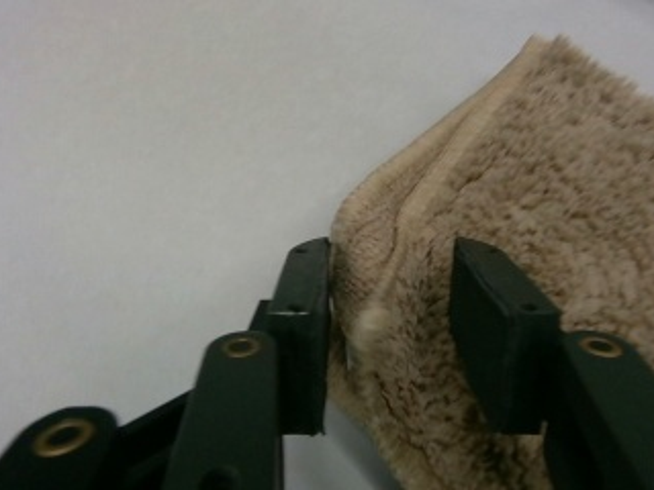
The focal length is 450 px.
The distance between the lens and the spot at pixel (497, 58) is 157mm.
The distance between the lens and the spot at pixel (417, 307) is 97mm.
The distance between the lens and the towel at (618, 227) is 105mm.
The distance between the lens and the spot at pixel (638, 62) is 154mm.
